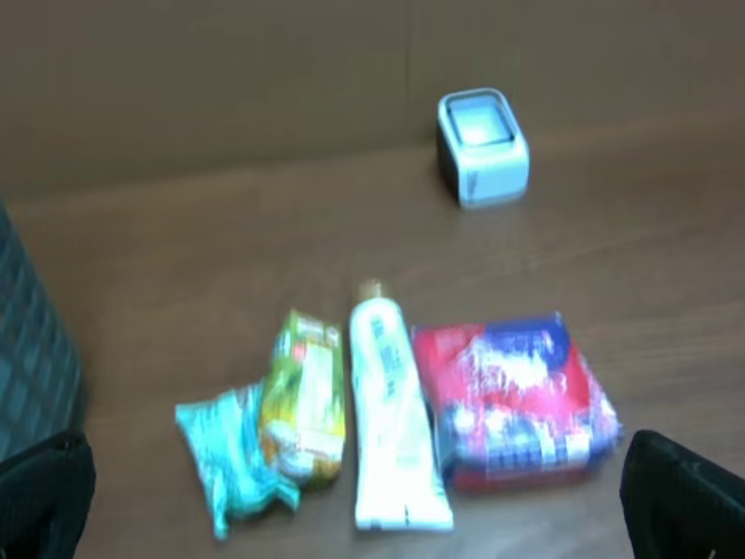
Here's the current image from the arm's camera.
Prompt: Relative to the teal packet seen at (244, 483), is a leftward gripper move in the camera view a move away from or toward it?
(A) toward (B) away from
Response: (A)

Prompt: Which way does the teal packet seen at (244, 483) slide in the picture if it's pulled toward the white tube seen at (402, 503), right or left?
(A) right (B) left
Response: (A)

